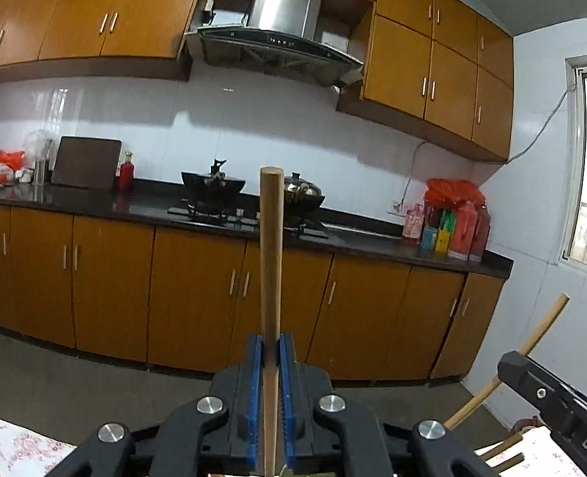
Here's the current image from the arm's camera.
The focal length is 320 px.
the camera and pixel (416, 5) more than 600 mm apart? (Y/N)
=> Y.
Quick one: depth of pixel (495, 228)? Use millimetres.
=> 1813 mm.
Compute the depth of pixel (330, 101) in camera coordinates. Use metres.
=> 1.818 m.
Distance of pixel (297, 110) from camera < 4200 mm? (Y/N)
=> Y.
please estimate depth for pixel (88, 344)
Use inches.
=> 48.8 in.
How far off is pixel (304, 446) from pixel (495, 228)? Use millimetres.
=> 2204 mm.
